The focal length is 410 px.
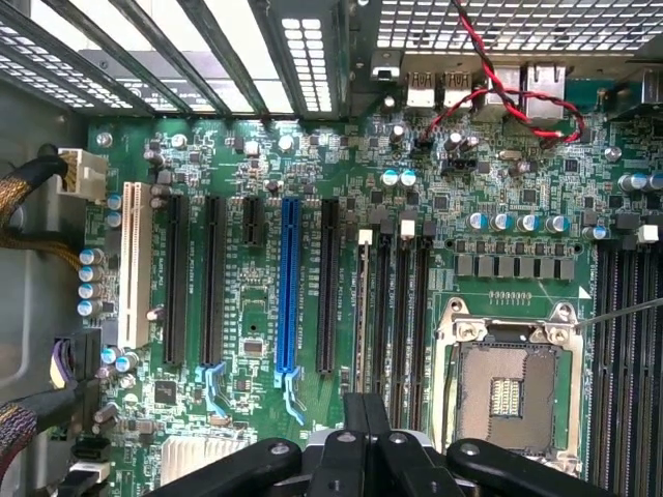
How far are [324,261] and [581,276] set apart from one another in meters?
0.14

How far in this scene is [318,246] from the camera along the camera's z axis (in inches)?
8.61

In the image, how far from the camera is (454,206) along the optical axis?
21.5cm

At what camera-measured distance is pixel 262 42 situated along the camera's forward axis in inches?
5.56

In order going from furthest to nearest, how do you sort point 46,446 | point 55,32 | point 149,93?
point 46,446 → point 149,93 → point 55,32

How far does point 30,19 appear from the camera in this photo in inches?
5.13

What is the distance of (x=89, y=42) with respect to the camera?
0.14m

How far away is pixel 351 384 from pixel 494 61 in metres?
0.17

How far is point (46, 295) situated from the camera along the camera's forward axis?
205mm

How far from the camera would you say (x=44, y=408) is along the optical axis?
158 millimetres

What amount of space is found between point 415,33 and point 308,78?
0.05 metres

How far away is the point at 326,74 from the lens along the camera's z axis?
0.527 feet

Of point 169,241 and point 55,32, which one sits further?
point 169,241

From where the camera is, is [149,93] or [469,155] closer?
[149,93]

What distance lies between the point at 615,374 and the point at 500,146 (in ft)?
0.44

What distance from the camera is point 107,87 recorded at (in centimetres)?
18.4

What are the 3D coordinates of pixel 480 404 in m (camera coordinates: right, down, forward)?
(0.078, 0.079, 0.213)

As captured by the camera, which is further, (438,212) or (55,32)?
(438,212)

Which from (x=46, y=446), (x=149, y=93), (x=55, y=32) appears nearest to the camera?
(x=55, y=32)

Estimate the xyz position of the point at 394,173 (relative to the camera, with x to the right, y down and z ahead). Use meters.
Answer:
(0.032, -0.041, 0.208)

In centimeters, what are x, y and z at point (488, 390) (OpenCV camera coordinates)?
(8.3, 7.2, 21.3)

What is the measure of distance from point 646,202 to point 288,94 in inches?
7.52
